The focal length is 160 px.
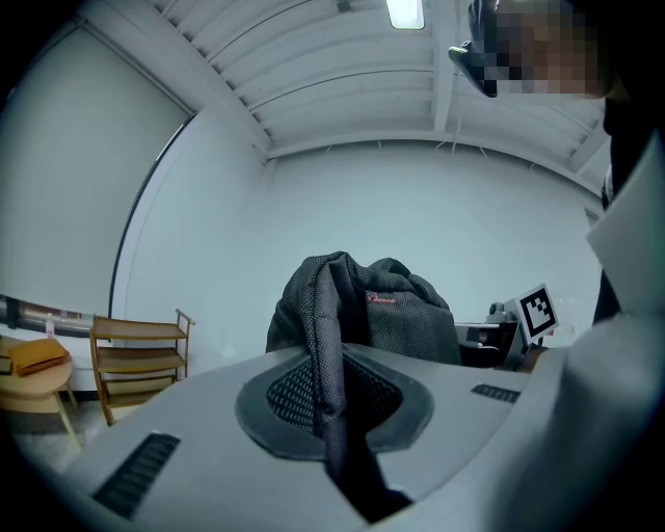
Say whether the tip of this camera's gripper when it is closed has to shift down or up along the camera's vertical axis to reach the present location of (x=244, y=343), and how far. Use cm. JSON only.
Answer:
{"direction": "down", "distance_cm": 67.2}

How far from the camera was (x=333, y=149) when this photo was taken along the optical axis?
1455 millimetres

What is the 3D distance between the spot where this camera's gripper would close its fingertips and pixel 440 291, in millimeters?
1064

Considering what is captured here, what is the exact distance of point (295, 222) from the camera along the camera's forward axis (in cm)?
137.0

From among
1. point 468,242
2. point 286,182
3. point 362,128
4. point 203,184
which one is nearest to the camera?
point 468,242

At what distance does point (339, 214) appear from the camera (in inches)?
49.44

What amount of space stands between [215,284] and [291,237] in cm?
84.3

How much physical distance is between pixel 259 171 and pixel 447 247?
1.994 meters

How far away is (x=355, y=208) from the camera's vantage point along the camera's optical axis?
121.8cm

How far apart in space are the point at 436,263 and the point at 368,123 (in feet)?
4.587

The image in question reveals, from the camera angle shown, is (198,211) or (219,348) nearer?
(198,211)

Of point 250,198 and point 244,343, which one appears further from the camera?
point 250,198

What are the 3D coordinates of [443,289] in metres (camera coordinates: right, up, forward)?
(0.731, -0.161, 0.897)

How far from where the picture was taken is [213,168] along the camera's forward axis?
106.3cm

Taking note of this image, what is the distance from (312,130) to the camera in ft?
4.458

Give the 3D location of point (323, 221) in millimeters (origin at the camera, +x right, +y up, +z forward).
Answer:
(-66, 363, 1287)

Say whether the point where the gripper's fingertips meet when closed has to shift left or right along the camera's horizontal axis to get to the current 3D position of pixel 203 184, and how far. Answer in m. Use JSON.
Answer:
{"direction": "left", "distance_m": 1.088}

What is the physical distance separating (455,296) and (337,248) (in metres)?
0.899

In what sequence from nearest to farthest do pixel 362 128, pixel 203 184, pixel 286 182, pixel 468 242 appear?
pixel 468 242 → pixel 203 184 → pixel 362 128 → pixel 286 182

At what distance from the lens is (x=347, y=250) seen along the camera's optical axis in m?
1.169

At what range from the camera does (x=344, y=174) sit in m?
1.332

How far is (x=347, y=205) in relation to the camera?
4.107 feet

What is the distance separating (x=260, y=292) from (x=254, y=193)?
1.094 meters

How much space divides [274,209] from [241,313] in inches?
42.04

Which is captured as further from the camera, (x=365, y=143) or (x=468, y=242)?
(x=365, y=143)

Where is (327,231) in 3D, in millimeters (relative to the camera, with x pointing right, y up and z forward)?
(-30, 273, 1246)

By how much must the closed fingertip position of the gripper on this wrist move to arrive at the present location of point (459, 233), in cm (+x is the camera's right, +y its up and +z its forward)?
(90.5, 28.0, 81.5)
